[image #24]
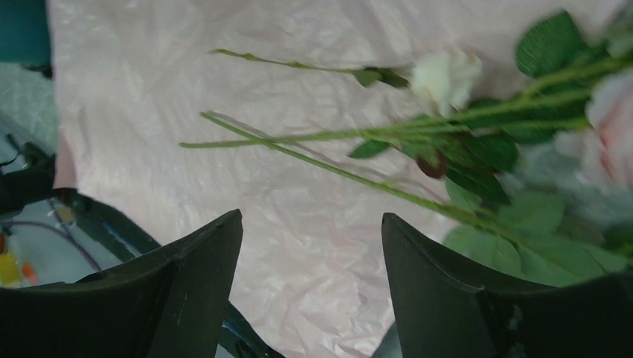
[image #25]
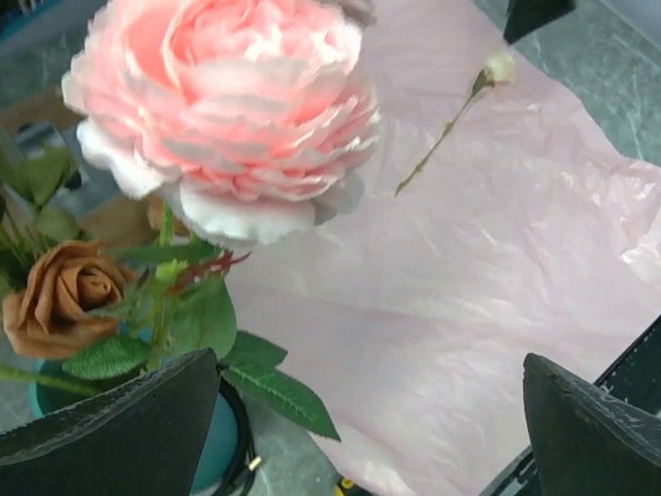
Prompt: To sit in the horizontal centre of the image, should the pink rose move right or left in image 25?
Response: Right.

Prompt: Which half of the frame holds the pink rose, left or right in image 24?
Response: Right.

